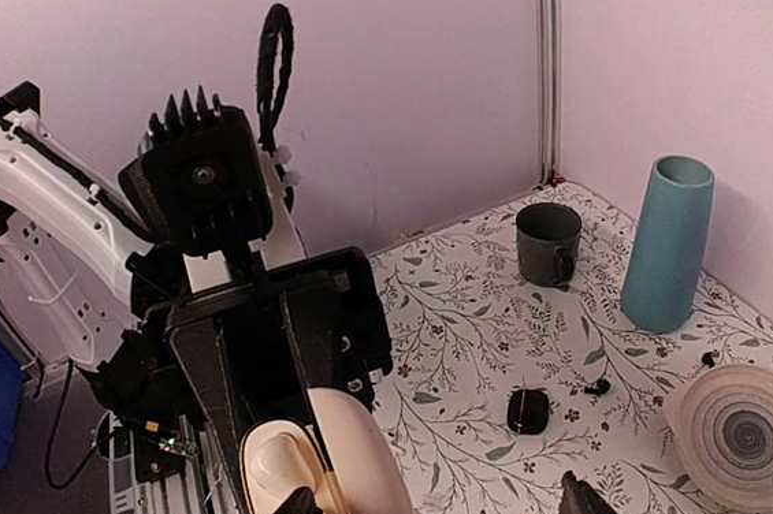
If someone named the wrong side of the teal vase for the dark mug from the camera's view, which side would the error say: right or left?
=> right
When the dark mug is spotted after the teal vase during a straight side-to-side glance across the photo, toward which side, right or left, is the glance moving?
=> left
